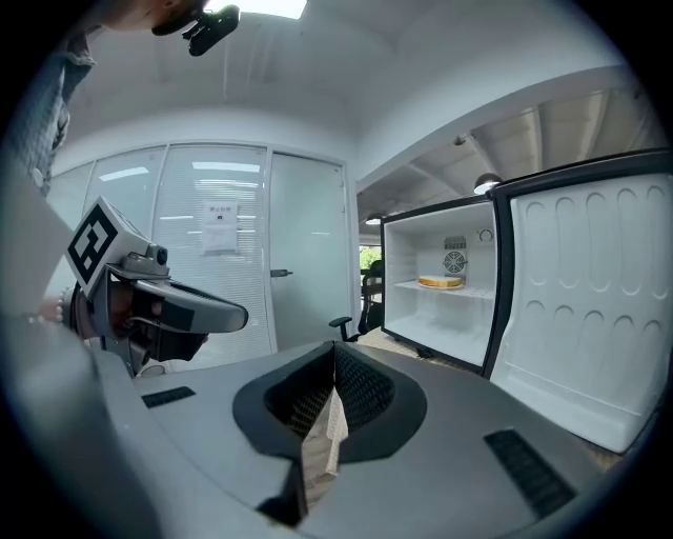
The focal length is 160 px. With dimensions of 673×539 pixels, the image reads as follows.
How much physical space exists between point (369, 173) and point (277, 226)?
4.093ft

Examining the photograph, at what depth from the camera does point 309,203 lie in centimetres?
167.0

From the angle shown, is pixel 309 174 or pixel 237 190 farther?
pixel 309 174

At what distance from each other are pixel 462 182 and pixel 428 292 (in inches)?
174.84

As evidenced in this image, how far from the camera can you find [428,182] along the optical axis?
3.754 meters

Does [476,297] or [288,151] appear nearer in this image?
[476,297]

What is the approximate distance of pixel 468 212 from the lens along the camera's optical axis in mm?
345

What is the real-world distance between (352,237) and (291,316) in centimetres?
113.0

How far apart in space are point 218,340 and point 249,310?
0.428 m

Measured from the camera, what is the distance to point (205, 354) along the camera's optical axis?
3.687ft

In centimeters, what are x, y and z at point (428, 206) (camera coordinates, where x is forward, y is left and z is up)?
(42.1, -27.5, 18.0)

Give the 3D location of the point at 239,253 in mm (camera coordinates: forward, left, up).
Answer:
(1319, 889, 127)

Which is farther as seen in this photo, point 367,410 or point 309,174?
point 309,174

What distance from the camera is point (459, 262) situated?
0.514 meters

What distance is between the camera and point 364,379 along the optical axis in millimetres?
69

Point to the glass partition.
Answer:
(247, 295)

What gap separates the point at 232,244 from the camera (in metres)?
1.289

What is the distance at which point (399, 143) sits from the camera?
1.300 m

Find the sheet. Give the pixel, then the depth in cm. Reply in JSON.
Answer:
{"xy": [219, 228], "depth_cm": 122.3}
